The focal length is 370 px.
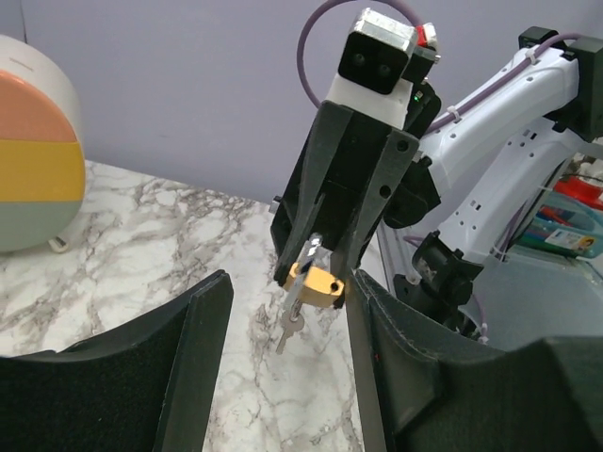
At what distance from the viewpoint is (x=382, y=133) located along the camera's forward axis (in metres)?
0.254

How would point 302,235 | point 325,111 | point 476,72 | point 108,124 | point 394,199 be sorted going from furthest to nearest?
point 108,124
point 476,72
point 394,199
point 325,111
point 302,235

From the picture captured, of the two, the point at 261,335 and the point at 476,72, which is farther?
the point at 476,72

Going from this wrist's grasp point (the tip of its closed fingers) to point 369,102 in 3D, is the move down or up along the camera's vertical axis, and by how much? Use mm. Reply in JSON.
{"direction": "up", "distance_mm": 108}

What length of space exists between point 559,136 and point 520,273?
1.583 ft

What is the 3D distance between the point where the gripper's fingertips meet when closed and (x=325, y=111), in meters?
0.135

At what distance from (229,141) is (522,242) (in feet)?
2.480

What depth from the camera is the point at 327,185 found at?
26.8 centimetres

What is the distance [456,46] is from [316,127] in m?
0.566

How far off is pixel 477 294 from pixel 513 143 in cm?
34.1

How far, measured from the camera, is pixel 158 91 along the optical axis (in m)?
0.722

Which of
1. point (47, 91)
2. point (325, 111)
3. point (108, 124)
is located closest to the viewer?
point (325, 111)

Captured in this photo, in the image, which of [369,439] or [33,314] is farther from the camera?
[33,314]

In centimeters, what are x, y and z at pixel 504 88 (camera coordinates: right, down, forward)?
(20.7, -14.8, 37.9)

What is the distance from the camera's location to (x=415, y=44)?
0.755 feet

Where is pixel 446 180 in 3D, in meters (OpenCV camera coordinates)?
(0.147, -0.053, 0.383)

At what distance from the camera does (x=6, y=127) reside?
0.402m

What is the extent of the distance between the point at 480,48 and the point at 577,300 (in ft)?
1.811

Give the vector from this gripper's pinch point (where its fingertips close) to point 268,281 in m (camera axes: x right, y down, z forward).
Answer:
(-0.050, 0.061, 0.438)

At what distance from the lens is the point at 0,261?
1.593ft

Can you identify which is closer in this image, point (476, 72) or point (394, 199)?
point (394, 199)

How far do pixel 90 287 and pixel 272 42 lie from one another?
19.98 inches

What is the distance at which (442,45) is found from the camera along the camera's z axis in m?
0.664

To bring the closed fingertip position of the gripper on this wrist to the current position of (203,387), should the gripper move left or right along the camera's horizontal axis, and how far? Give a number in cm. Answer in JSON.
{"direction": "left", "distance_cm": 2.2}

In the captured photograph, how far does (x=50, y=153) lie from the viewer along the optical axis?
43.5 centimetres

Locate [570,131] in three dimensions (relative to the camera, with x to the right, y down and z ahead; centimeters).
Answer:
(29.7, -11.2, 40.9)

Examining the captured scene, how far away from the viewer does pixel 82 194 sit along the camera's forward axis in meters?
0.479
